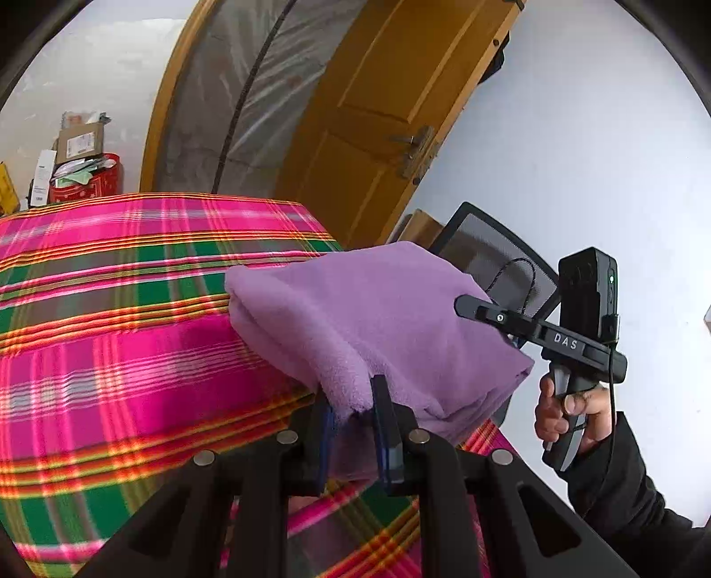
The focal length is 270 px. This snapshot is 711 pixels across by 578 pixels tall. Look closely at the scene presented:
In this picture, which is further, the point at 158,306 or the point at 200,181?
the point at 200,181

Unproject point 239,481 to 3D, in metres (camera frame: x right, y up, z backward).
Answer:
(-0.032, -0.047, -0.061)

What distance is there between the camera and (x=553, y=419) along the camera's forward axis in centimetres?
19.4

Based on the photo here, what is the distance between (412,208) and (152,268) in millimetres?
1030

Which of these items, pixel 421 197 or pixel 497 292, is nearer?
pixel 497 292

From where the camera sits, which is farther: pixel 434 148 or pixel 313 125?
pixel 313 125

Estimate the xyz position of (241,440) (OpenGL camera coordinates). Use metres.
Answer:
(-0.083, -0.095, -0.173)

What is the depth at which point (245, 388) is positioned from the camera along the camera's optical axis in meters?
0.207

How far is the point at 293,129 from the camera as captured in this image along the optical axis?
1.332 meters

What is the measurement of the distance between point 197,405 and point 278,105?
160.6 cm

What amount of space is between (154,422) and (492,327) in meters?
0.276

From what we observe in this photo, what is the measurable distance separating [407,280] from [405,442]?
14.6 centimetres

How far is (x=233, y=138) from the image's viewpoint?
117.6 cm

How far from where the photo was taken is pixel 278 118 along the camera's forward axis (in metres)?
1.228

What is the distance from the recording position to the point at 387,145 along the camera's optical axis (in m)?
0.786

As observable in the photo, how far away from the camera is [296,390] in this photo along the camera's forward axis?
0.750 ft

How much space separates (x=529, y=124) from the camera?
633mm
